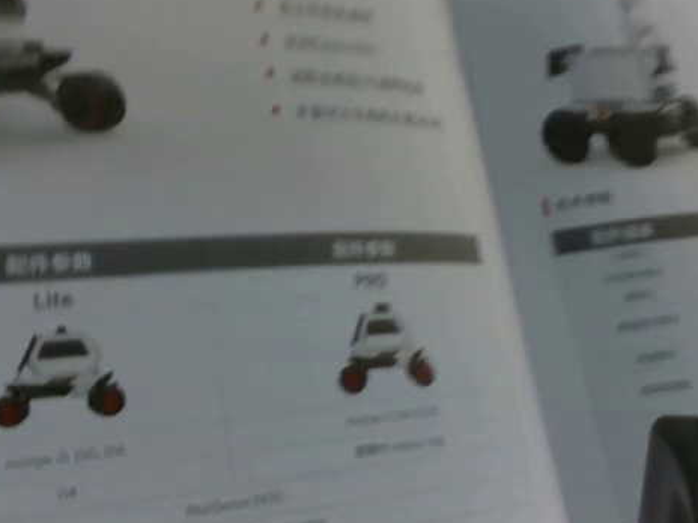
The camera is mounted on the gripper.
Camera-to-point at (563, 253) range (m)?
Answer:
Around 0.287 m.
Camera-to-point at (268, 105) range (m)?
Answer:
Around 0.266 m.
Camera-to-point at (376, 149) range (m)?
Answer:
Around 0.276 m.
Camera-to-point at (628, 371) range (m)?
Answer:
Around 0.279 m.
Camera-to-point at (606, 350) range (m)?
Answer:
Around 0.279 m.
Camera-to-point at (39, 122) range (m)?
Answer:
Around 0.235 m.
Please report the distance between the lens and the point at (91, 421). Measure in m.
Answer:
Around 0.217 m.
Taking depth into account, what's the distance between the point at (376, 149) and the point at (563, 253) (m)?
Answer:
Around 0.068 m.
